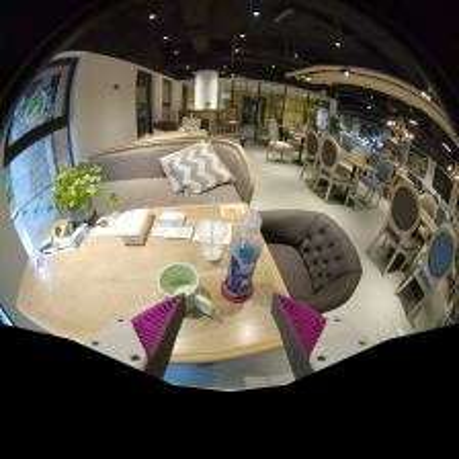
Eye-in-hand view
Input: If you measured straight from the tufted dark armchair at pixel (318, 251) to the pale green mug at pixel (183, 283) with a ruler, what would you get?
A) 471 millimetres
B) 696 millimetres
Output: B)
Input: Find the true width of the patterned cushion.
A) 360 millimetres
B) 180 millimetres
Output: A)
Input: From the camera, how far is the patterned cushion?
A) 1896 millimetres
B) 1315 millimetres
Output: B)
Input: which is nearer, the tufted dark armchair or the light wooden table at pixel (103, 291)
A) the light wooden table
B) the tufted dark armchair
Output: A)
